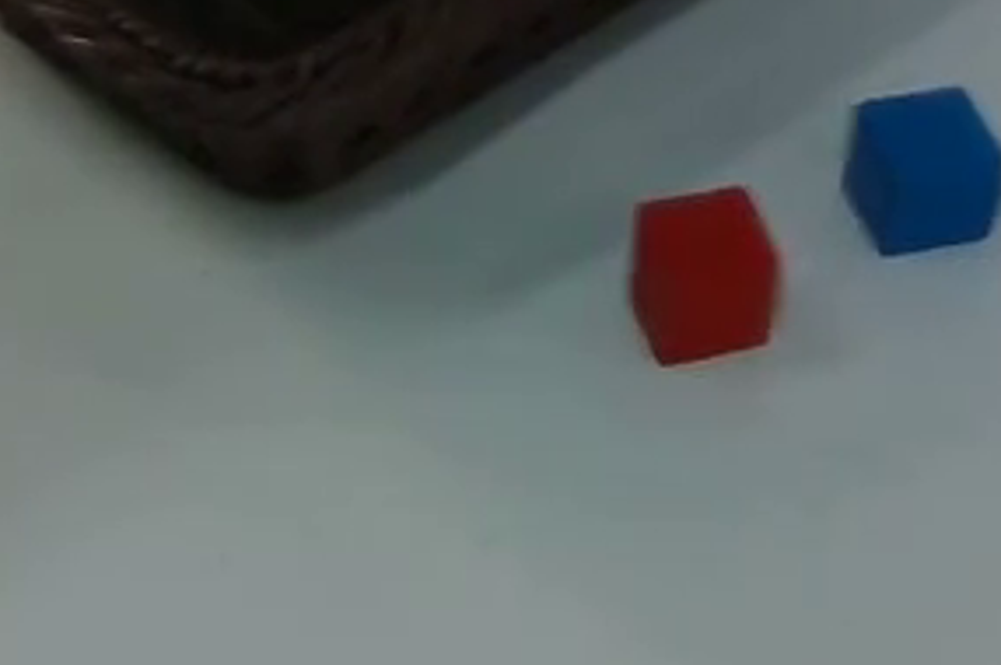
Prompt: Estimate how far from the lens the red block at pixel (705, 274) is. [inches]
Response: 20.2 in

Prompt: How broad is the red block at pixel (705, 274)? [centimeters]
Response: 3.6 cm

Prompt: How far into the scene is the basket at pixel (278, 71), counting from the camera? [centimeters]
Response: 50.9 cm

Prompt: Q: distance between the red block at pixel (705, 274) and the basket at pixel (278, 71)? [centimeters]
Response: 11.4 cm

